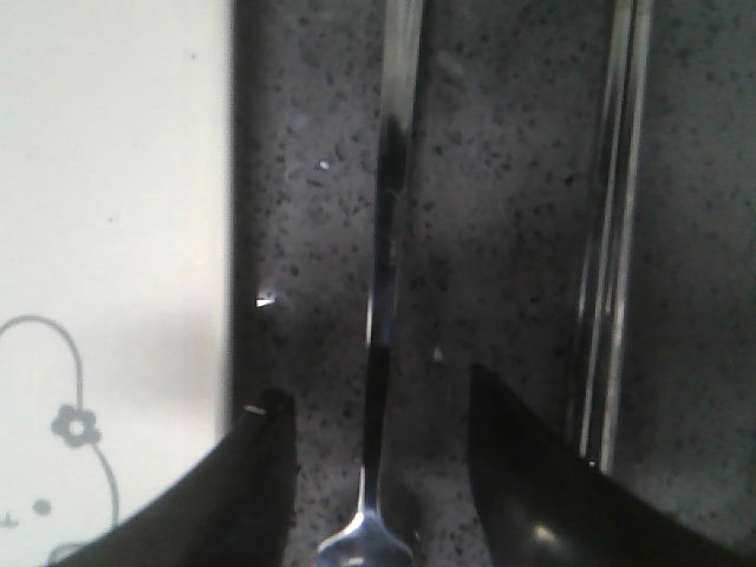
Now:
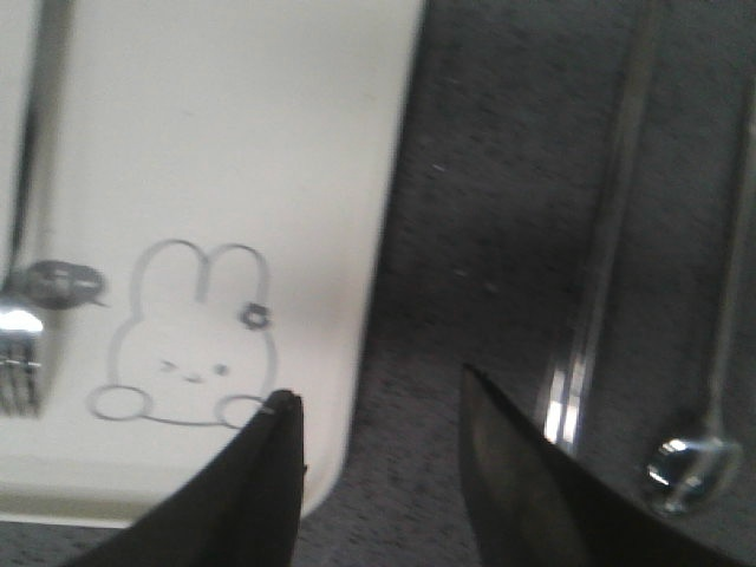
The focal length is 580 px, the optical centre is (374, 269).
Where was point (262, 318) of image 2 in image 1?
[87, 427]
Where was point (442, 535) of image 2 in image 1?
out of view
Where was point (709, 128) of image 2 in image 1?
out of view
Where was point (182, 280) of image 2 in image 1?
out of view
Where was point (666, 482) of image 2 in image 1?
out of view
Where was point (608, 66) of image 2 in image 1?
out of view
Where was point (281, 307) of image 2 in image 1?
[111, 408]
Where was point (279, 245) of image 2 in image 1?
[94, 312]
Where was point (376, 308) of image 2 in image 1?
[258, 395]
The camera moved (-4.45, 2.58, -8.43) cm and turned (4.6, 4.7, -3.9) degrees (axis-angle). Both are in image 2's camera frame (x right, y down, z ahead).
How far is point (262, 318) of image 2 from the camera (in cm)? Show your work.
Same point in image 1: (87, 427)
Lens distortion: small
With the camera's turn undone = (87, 427) rotated by (-4.6, -4.7, 3.9) degrees = (4, 464)
Shift in x = 4 - 262 = -258 px
Pixels from centre = 4 - 374 = -370 px
Depth = (focal length · move right - pixels from centre · move ahead) / shift = (580 · (-4.45) - (-370) · (-8.43)) / (-258) = (-2581 - 3119.1) / (-258) = -5700.1 / (-258) = 22.1 cm
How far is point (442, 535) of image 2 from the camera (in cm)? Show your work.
Same point in image 1: out of view, so can't triangulate
Depth by eye ≈ 23.4 cm
